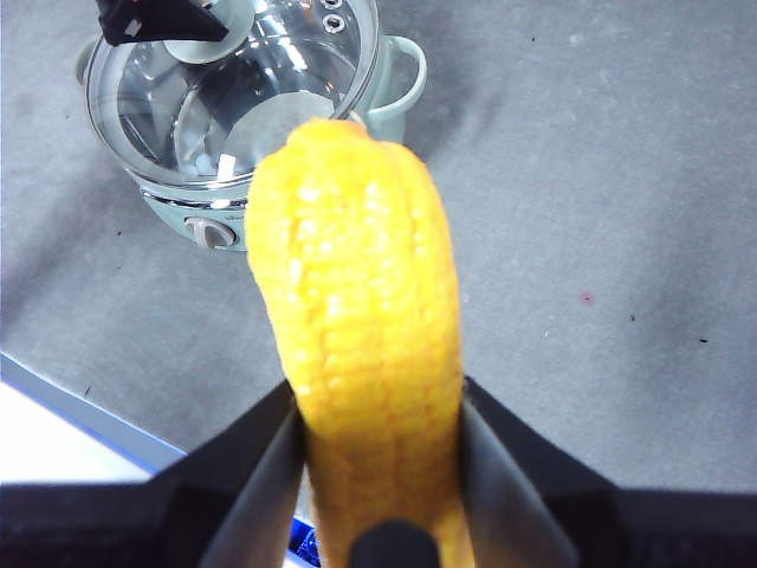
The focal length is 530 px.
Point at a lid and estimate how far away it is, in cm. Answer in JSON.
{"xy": [191, 113], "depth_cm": 50.9}
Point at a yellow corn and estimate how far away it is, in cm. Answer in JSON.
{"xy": [350, 247], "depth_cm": 9.7}
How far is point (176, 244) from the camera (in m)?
0.529
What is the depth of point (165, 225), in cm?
54.0
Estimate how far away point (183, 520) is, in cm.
6.1
